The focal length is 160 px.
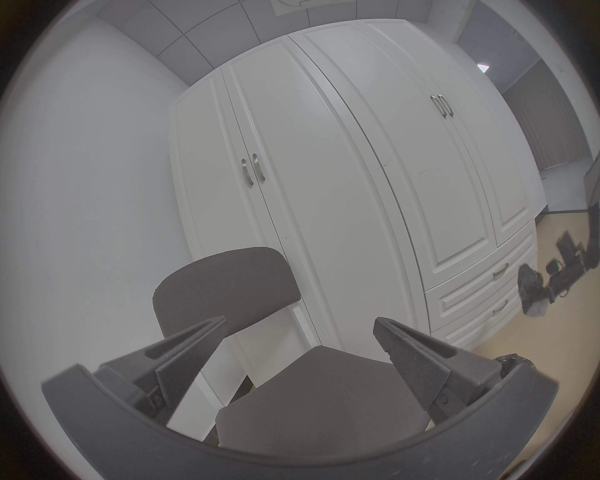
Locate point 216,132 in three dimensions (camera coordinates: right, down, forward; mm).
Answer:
(-350, -459, 561)

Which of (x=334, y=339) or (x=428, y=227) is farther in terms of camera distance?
(x=334, y=339)

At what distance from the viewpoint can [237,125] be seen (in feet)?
1.773

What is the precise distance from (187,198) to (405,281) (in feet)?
2.944

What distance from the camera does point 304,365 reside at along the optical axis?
369 mm

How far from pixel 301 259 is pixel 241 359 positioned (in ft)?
1.753

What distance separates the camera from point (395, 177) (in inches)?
17.68

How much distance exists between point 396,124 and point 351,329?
28.76 inches

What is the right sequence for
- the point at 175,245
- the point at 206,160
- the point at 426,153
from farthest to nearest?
the point at 175,245 → the point at 206,160 → the point at 426,153

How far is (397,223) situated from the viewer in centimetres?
45.7

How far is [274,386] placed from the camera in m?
0.315

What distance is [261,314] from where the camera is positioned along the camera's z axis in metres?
0.397

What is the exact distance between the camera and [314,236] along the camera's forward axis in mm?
509

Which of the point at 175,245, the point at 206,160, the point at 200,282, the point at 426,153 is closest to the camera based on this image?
the point at 200,282

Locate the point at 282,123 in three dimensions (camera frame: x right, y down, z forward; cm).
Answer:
(-6.1, -42.5, 50.6)

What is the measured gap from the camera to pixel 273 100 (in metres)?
0.507

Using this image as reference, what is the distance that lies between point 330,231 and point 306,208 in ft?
0.347

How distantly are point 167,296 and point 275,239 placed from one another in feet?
1.150

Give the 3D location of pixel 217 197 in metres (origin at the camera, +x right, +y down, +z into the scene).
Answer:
(-0.315, -0.167, 0.569)

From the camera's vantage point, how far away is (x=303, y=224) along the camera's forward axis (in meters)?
0.513

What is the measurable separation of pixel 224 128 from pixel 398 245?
79.4 cm

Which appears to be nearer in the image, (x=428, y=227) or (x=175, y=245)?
(x=428, y=227)

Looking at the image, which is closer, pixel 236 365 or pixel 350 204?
pixel 350 204
